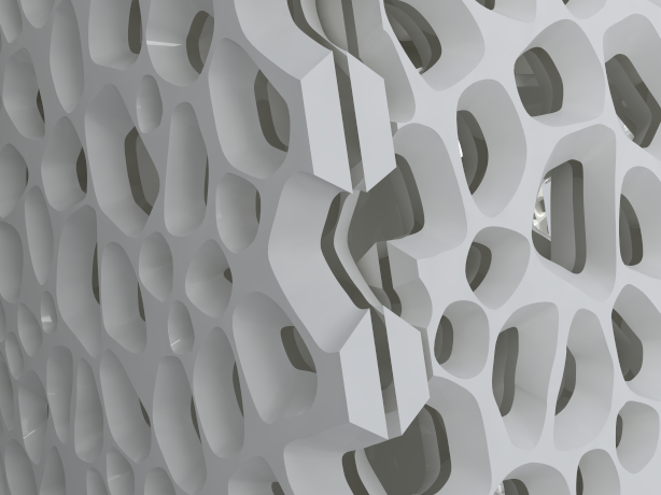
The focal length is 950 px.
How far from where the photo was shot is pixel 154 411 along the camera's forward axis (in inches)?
56.5

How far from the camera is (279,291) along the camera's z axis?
3.69ft

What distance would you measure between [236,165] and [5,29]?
2.63 feet

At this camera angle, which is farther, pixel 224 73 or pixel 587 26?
pixel 587 26

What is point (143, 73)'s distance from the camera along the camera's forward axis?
4.36 ft

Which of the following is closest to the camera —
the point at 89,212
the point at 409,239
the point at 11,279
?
the point at 409,239

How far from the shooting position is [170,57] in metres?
1.32

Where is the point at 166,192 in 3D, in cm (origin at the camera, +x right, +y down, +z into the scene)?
(-23, -8, 132)

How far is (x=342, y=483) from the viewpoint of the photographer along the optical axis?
3.77ft

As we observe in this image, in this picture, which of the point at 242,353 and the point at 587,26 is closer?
the point at 242,353

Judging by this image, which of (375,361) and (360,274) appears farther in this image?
(360,274)

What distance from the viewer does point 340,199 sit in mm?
1205

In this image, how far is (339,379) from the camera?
1.05 metres

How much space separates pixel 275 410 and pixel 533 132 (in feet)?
1.62

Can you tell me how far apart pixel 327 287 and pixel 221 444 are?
0.33 metres

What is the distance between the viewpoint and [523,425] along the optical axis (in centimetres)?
124

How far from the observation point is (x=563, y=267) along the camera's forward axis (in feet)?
4.64

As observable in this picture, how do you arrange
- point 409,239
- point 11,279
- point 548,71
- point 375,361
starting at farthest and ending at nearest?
point 11,279, point 548,71, point 409,239, point 375,361

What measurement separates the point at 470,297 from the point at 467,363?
0.09 meters

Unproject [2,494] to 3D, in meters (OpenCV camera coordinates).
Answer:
(-0.70, 0.52, 2.07)

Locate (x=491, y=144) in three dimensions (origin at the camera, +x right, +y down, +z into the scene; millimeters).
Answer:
(216, -138, 1272)

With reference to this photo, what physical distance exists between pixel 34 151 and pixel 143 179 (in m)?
0.27

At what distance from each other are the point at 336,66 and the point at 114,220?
0.48m
